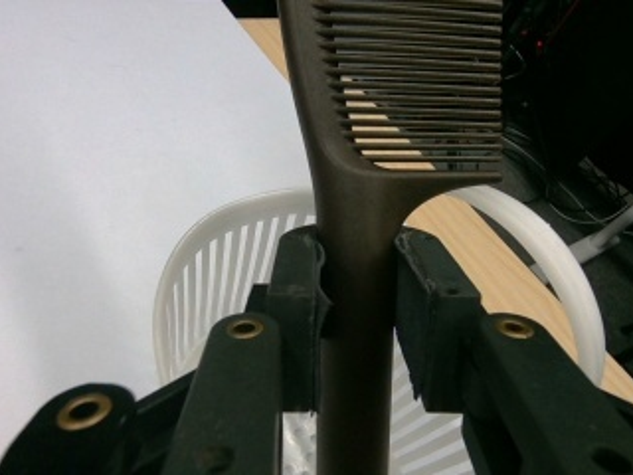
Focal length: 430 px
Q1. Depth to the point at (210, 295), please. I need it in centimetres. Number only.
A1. 17.5

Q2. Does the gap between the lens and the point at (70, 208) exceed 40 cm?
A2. no

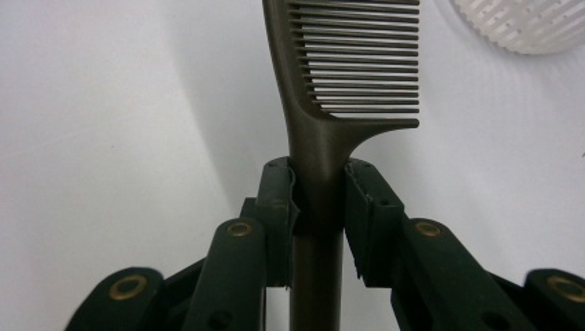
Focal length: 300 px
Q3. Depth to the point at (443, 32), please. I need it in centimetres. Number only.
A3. 18.4

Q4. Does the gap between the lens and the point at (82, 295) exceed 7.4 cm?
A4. yes

